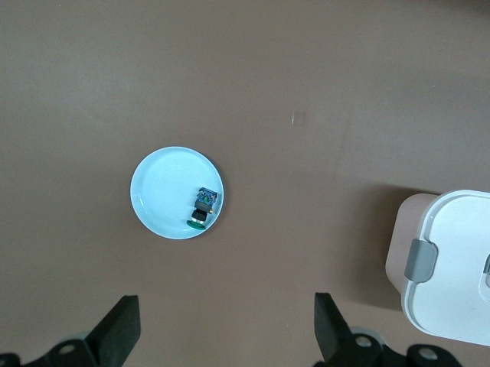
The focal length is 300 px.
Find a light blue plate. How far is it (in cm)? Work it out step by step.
Position in the image: (164, 192)
Edge pixels: (130, 193), (224, 193)
Apparent span = 224 - 130 = 94 px
Real span: about 18.8 cm
Depth = focal length * real span / apparent span = 300 * 18.8 / 94 = 60.0 cm
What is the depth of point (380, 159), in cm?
58.2
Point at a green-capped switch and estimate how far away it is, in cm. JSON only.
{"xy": [203, 209], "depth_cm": 57.5}
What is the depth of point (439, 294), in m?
0.447
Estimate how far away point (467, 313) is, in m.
0.449
